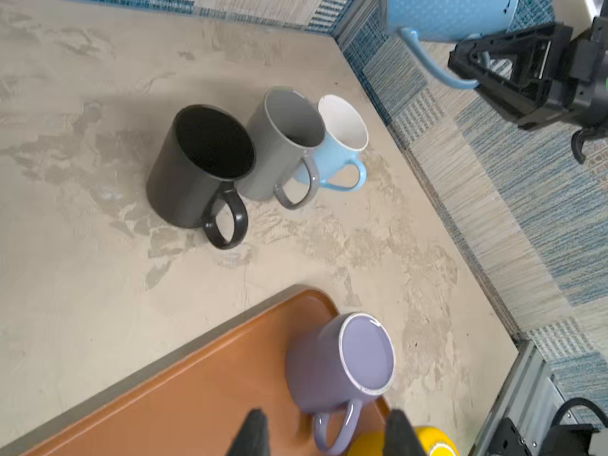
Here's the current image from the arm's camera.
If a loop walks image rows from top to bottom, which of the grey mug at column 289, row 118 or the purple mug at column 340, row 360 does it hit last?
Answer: the purple mug
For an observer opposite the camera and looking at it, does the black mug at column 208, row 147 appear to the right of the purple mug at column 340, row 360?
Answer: yes
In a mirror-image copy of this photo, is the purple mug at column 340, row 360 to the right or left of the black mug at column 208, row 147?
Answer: left
